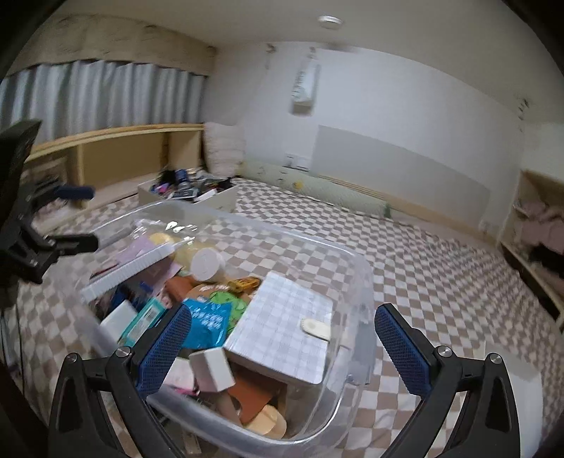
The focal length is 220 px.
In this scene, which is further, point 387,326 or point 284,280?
point 284,280

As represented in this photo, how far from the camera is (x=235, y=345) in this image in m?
0.183

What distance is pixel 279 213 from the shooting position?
90.0 cm

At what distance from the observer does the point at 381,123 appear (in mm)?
993

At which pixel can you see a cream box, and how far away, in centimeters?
(215, 200), 68.8 centimeters

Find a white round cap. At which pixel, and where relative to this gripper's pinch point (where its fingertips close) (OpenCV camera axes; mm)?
(206,262), offset (-105, -8, 150)

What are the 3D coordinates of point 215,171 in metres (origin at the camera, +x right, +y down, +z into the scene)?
(-0.373, -0.385, 1.108)

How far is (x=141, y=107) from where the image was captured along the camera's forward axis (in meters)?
0.836

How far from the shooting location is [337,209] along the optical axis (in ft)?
3.524

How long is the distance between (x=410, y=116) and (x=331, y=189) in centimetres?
64.6

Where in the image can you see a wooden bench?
(105, 155)

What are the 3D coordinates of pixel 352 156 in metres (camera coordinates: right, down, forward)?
(0.390, -0.486, 1.133)

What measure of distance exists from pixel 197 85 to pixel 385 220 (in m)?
1.487

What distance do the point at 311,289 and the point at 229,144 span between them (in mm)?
1085

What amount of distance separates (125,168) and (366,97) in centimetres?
135.4

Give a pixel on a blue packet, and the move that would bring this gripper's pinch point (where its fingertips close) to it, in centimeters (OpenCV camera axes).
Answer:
[208, 321], offset (-7.5, 4.1, 6.4)

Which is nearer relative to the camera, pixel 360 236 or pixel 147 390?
pixel 147 390

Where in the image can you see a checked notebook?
(282, 334)

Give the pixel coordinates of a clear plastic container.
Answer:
[356, 267]

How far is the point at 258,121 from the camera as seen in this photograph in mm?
1216

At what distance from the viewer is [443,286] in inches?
22.78

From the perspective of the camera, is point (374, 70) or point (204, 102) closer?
point (374, 70)

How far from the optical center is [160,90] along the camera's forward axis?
88.8 cm
